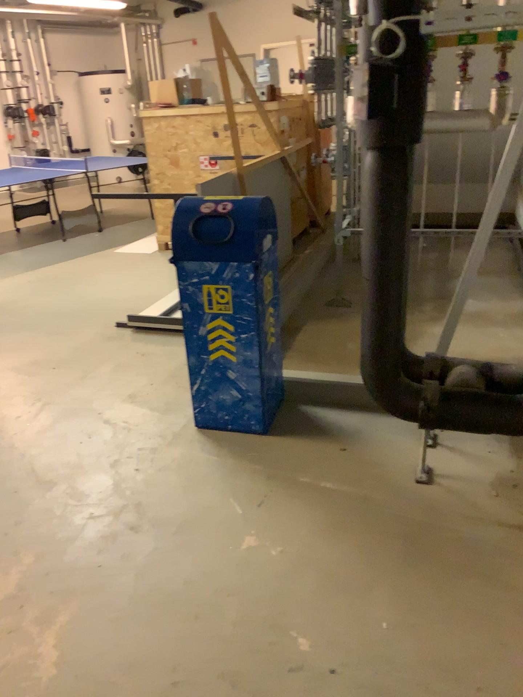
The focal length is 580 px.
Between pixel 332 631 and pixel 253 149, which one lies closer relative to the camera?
pixel 332 631

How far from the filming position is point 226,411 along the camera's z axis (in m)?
2.72

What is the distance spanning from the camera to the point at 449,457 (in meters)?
2.48

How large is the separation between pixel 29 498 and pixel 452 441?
1840 millimetres

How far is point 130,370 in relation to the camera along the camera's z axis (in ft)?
11.3

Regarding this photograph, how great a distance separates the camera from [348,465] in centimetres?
246

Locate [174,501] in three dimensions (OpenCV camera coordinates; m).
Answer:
(-0.35, 0.64, 2.31)

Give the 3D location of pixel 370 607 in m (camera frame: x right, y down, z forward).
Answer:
(0.34, 0.83, 1.78)

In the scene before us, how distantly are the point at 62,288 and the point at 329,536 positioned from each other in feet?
12.0

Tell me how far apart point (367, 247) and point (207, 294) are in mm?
786

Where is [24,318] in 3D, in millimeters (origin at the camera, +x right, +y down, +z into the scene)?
(-1785, -169, 4355)

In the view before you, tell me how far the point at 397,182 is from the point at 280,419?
4.49 feet

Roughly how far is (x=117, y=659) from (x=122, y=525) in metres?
0.57

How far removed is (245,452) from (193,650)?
1.03 metres

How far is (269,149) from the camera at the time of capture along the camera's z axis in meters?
4.81

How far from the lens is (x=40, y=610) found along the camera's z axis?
1853mm

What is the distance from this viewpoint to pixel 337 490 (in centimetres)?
232

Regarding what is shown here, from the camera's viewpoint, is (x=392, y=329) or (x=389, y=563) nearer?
(x=389, y=563)

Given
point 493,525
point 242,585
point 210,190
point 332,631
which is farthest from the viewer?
point 210,190

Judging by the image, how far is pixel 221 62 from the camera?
12.8 ft

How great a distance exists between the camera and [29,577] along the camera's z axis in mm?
1978

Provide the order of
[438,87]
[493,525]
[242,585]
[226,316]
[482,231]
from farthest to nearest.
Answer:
[438,87], [482,231], [226,316], [493,525], [242,585]
